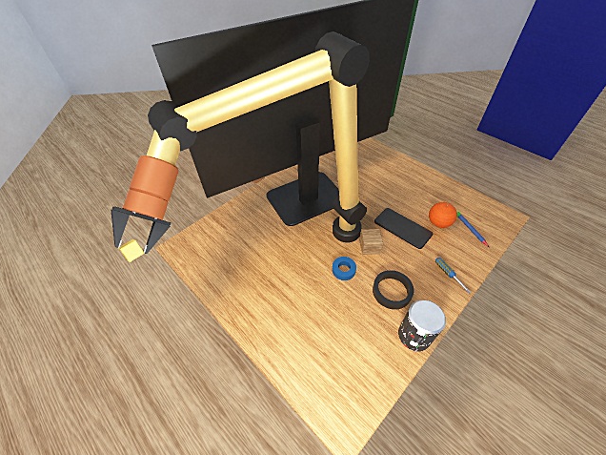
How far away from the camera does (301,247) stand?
894 mm

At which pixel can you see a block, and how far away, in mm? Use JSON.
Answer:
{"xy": [371, 241], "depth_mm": 838}

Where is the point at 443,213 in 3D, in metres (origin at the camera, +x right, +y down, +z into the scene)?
(0.392, -0.040, 0.879)

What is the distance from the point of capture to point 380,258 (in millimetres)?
865

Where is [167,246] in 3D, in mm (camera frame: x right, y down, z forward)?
(-388, 54, 907)

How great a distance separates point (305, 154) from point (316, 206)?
19.3 centimetres

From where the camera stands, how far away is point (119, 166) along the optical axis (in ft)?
7.485

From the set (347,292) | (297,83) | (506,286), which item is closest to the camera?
(297,83)

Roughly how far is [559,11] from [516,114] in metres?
0.611

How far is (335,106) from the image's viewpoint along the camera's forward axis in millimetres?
572

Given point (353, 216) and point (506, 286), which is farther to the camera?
point (506, 286)

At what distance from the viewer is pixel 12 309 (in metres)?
1.580

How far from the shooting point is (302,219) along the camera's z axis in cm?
94.7

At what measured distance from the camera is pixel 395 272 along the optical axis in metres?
0.807

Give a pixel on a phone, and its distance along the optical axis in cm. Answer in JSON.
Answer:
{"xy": [403, 228], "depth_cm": 91.9}

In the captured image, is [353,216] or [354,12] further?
[353,216]

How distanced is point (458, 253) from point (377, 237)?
0.234 metres

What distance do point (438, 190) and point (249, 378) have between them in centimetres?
106.6

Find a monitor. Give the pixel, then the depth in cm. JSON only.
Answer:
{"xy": [294, 115], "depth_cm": 77.6}

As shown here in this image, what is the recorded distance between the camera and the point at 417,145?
2.363 metres
